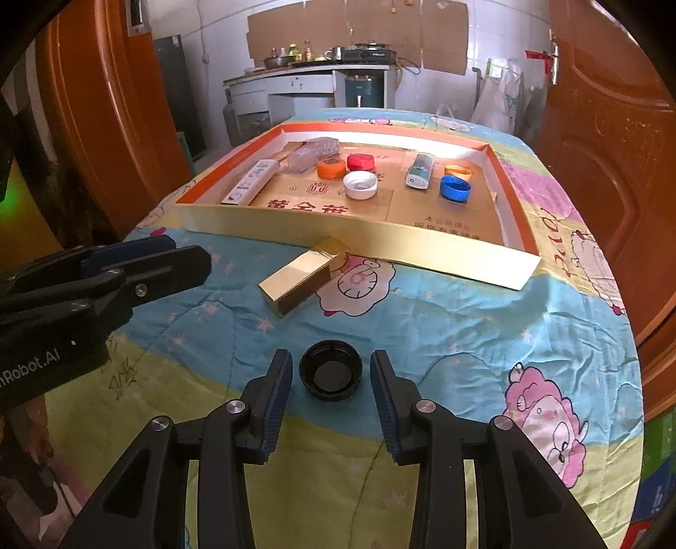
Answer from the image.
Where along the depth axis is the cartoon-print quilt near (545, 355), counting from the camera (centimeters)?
11.9
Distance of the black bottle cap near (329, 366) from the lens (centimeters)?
12.9
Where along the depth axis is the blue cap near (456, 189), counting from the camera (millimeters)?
221
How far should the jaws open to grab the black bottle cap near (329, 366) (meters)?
0.031
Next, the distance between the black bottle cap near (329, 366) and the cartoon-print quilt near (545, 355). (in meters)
0.135
